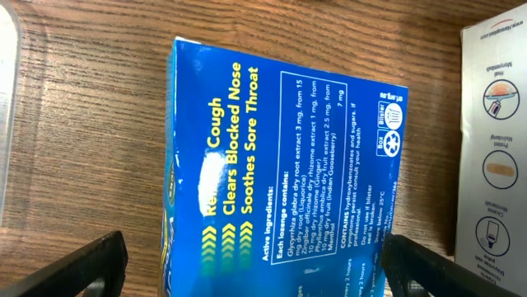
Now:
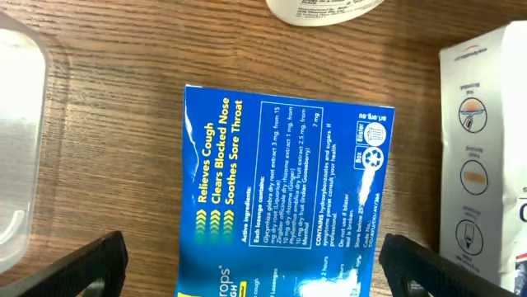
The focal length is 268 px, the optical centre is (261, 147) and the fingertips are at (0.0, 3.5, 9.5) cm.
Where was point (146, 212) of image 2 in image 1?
[133, 204]
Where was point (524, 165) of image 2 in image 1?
out of view
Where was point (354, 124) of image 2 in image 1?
[376, 104]
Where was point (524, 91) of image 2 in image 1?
out of view
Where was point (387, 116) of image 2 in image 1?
[403, 97]
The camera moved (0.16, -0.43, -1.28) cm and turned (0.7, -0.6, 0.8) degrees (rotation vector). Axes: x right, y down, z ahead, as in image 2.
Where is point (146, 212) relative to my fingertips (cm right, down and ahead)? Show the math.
Same point in image 1: (133, 204)
Lens distortion: small
Corrected for the turn = (133, 204) rotated by (-0.7, 0.6, -0.8) degrees = (137, 209)
Disparity in x = 137 - 146 = -9 px, too small to triangulate
Estimated depth ≈ 12.7 cm
Right of the camera = (x - centre x) × depth / focal length = (146 - 261) × 12.7 / 268 = -5.4 cm
Down from the camera = (y - centre y) × depth / focal length = (212 - 147) × 12.7 / 268 = 3.1 cm
From the fingertips = (right, down, depth) - fingertips = (-5.4, 3.1, 12.7) - (0.0, 3.5, 9.5) = (-5.4, -0.4, 3.2) cm
Between the fingers? no
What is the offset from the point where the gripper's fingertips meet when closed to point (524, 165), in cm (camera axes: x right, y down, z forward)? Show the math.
Same point in image 1: out of view, so can't triangulate
Estimated depth ≈ 9.6 cm
Right of the camera = (x - centre x) × depth / focal length = (524 - 261) × 9.6 / 268 = 9.4 cm
Down from the camera = (y - centre y) × depth / focal length = (165 - 147) × 9.6 / 268 = 0.6 cm
From the fingertips = (right, down, depth) - fingertips = (9.4, 0.6, 9.6) - (0.0, 3.5, 9.5) = (9.4, -2.9, 0.1) cm
Between the fingers? no
